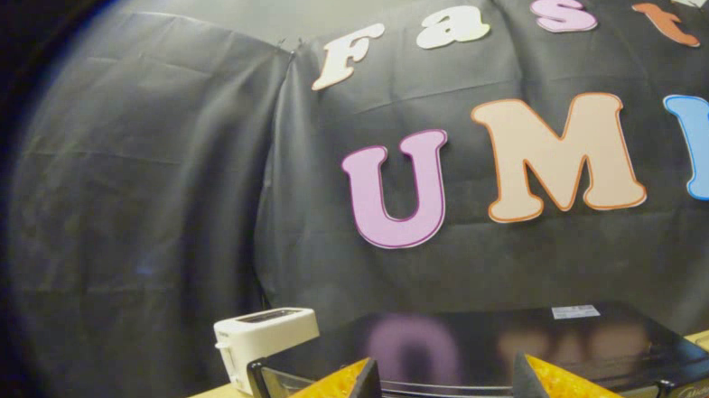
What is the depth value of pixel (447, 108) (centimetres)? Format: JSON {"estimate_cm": 68.6}
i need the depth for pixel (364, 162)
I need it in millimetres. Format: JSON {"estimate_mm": 799}
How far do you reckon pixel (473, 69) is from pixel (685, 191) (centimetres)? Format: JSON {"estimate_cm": 62.0}
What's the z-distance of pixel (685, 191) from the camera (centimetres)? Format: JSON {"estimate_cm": 32.0}
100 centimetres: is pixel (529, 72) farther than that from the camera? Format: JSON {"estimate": false}
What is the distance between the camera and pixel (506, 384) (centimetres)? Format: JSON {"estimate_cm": 11.7}
